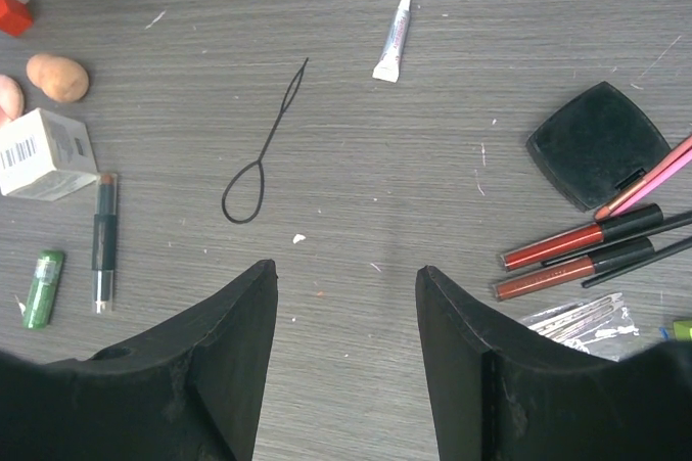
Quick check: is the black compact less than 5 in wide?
yes

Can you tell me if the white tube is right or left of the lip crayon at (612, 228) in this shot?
left

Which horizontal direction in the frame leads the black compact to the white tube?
left

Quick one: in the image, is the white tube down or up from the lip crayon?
up

